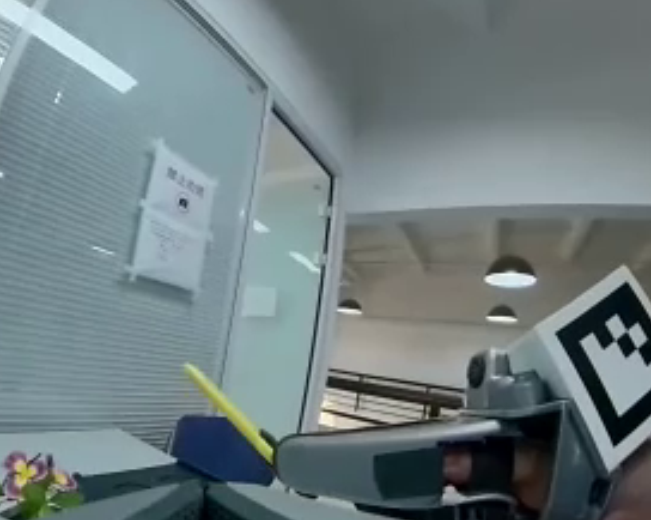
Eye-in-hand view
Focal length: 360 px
camera range to pixel (472,149) = 8.0 feet
camera depth of pixel (379,212) = 8.3 feet
deeper object, pixel (207,39) vs pixel (132,142) = pixel (207,39)
pixel (422,343) observed depth = 17.1 feet
nearer to lens (pixel (128,116) / pixel (465,197)) = pixel (128,116)
